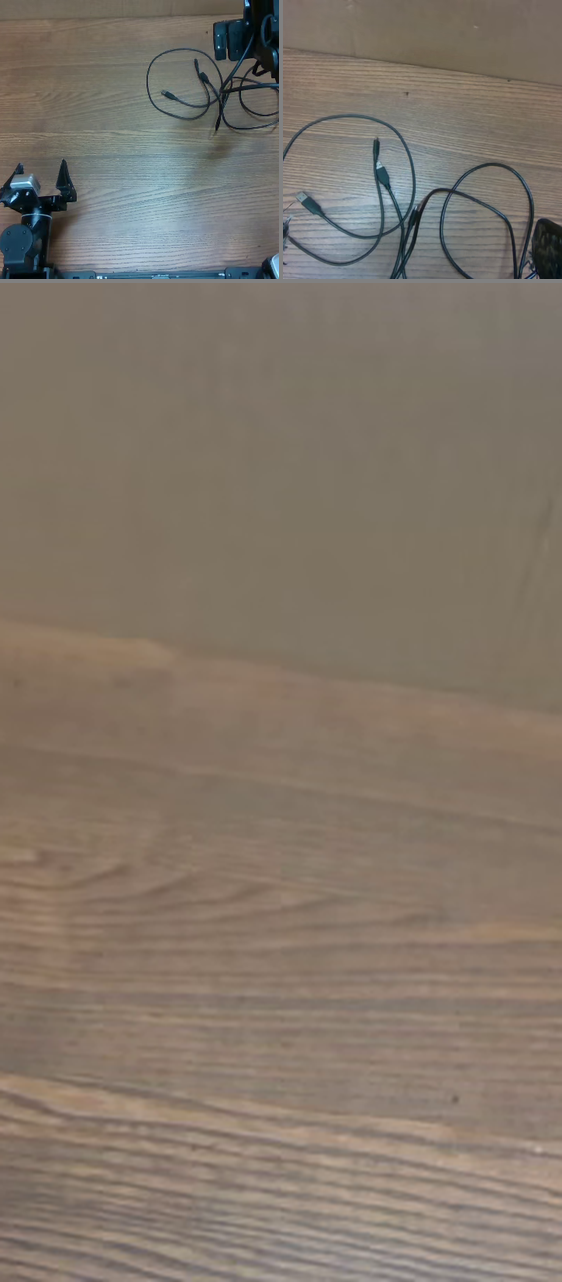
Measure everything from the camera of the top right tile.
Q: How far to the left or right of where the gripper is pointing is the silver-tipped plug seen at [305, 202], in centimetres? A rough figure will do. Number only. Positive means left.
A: +16
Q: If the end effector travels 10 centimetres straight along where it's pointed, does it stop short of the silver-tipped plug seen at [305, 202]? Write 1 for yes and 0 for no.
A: 1
